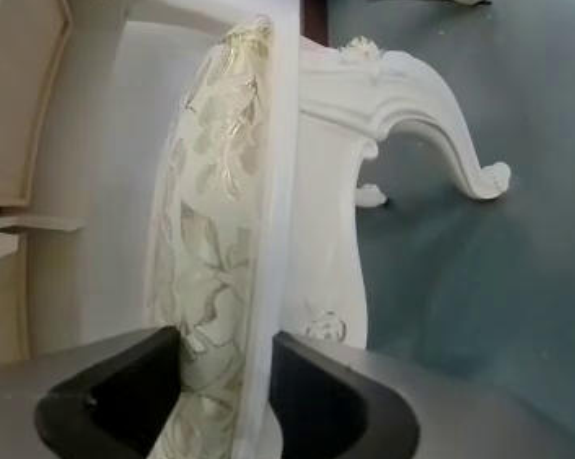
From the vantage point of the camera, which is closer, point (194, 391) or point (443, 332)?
point (194, 391)

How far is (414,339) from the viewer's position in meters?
0.366

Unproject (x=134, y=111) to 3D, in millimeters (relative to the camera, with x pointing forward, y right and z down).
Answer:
(348, -261, -210)

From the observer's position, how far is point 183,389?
89 mm

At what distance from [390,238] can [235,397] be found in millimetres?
397

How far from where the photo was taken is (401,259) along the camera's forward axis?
0.410 meters

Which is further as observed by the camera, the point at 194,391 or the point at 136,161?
the point at 136,161

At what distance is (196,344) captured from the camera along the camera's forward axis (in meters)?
0.087

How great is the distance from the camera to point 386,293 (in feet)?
1.358

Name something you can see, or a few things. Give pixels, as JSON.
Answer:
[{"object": "cream floral cushion", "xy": [212, 223]}]

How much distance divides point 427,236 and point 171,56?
0.562 metres

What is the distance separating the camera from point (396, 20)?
436 millimetres

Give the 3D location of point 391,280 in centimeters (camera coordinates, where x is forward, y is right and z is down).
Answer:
(41.4, 17.5, 8.5)

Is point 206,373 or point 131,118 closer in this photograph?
point 206,373

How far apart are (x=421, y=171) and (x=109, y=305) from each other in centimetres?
56.1

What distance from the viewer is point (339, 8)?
1.853 feet

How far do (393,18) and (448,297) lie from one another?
1.843ft

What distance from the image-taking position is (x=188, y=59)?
40.3cm
